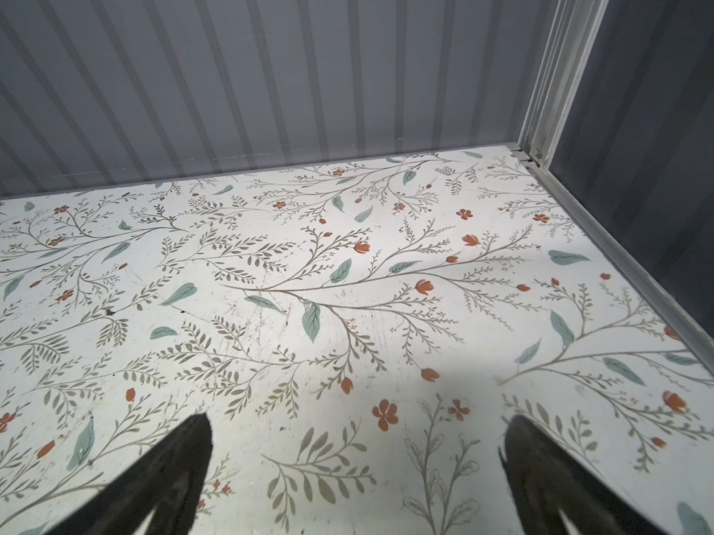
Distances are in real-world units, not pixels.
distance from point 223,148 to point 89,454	37.1 cm
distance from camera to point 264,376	21.7 cm
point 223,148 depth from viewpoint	44.0 cm
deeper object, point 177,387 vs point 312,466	Point 177,387
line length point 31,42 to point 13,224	20.7 cm
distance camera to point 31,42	34.8 cm
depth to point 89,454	19.1 cm
